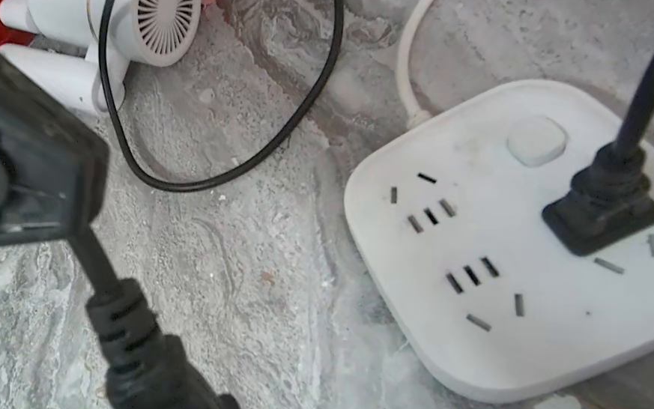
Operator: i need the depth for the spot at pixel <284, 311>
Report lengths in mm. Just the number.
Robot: 243
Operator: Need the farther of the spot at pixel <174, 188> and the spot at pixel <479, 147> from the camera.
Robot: spot at pixel <174, 188>
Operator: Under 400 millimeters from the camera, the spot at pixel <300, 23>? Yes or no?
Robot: Yes
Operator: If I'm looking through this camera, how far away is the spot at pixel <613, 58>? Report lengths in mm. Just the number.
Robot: 266
